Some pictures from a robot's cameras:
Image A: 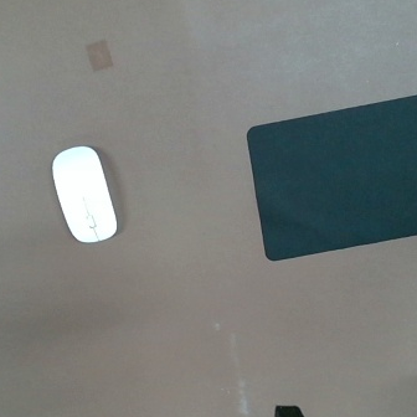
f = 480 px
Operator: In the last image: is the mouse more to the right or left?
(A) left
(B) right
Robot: (A) left
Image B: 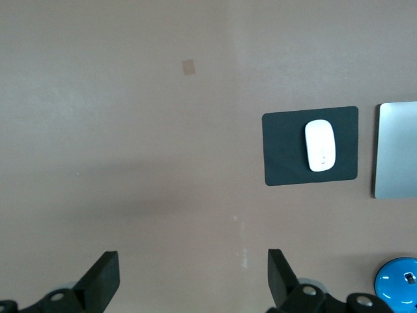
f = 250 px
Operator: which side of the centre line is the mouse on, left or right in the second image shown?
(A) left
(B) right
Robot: (B) right
